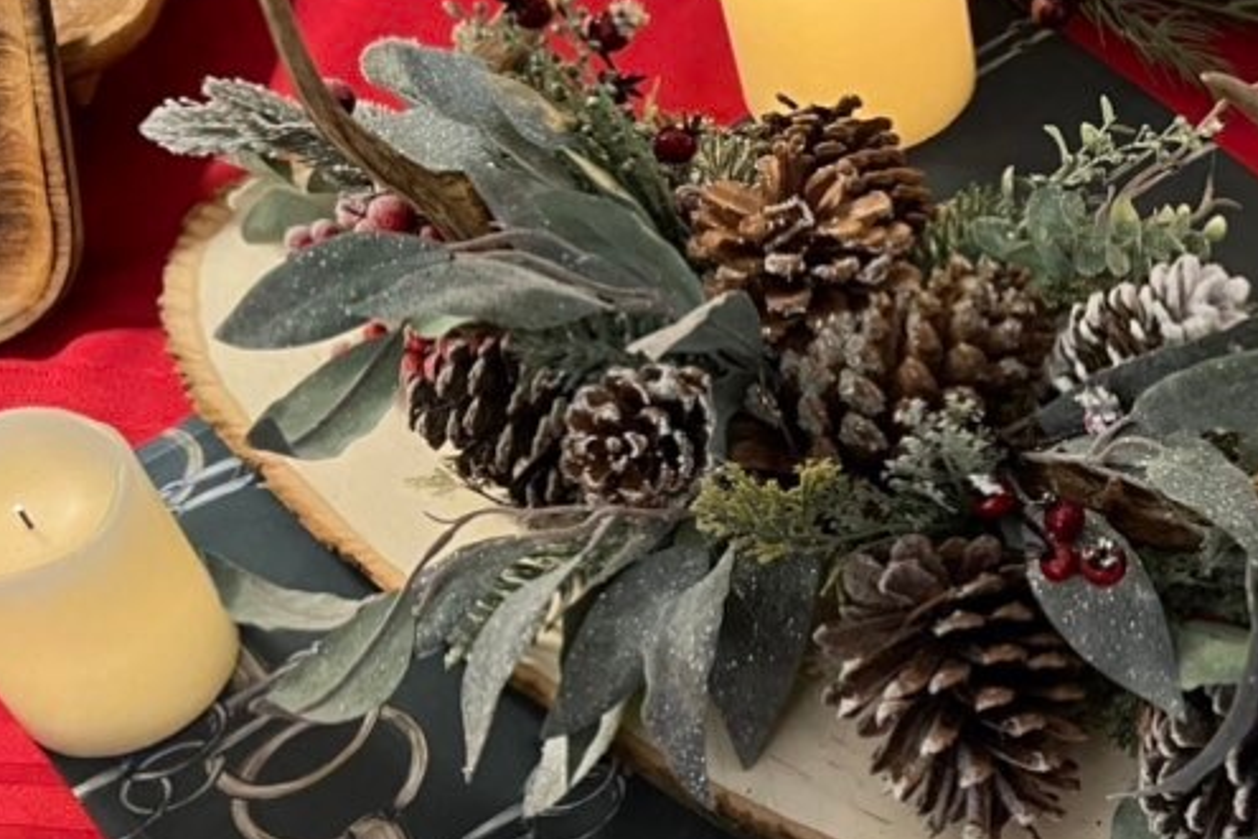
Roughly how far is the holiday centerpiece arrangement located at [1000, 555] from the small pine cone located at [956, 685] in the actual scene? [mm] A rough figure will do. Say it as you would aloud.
Forty-three millimetres
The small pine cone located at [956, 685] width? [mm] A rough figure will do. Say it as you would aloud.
Sixty-seven millimetres
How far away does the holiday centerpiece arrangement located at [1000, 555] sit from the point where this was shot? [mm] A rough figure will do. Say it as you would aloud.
One thousand seventy-two millimetres
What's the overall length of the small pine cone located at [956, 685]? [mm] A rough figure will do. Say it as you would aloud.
Ninety-nine millimetres
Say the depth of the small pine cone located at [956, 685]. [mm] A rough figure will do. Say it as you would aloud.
One thousand sixty millimetres
